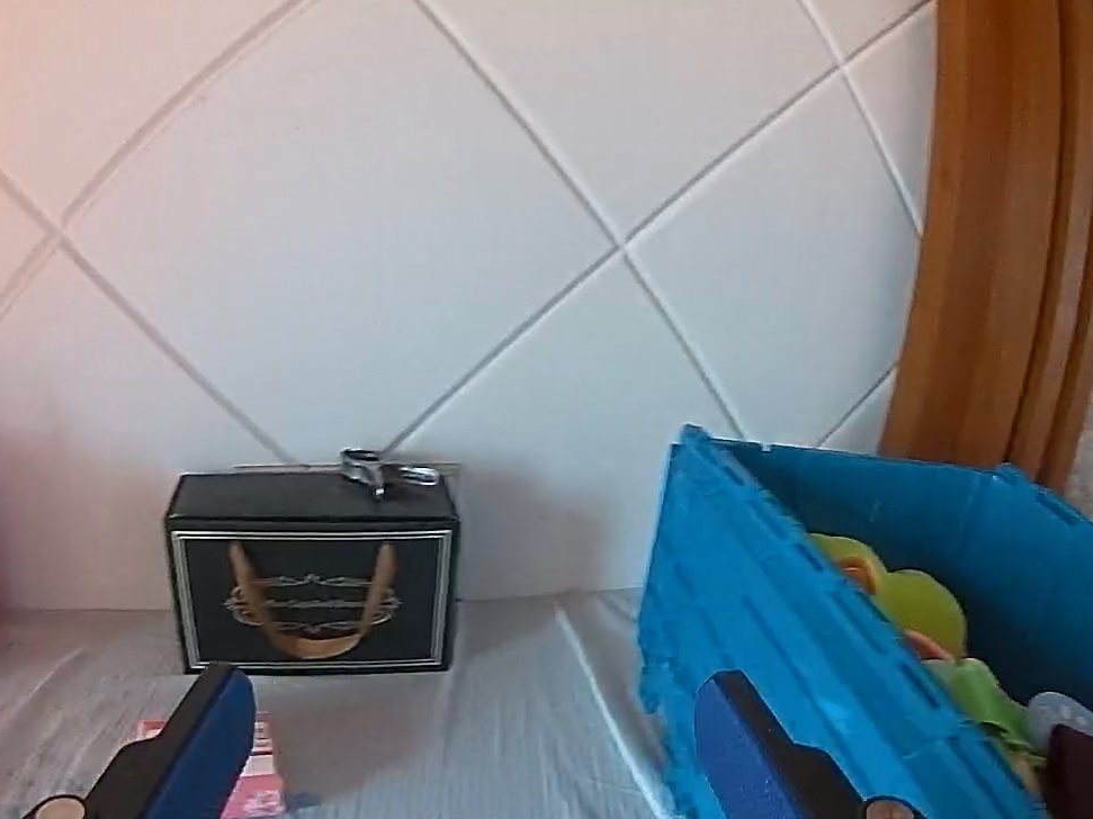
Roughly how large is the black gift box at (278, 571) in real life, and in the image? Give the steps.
Physical size: about 28.3 cm
Opposite edges: (171, 571), (455, 571)
Size in pixels = 455 - 171 = 284 px
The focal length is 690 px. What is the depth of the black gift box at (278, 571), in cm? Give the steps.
Depth = focal length * physical size / size in pixels = 690 * 28.3 / 284 = 68.8 cm
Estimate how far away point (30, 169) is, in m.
0.54
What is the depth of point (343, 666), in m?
0.71
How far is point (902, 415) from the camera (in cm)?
83.8
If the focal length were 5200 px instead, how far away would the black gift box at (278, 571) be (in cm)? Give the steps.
Depth = focal length * physical size / size in pixels = 5200 * 28.3 / 284 = 518.2 cm
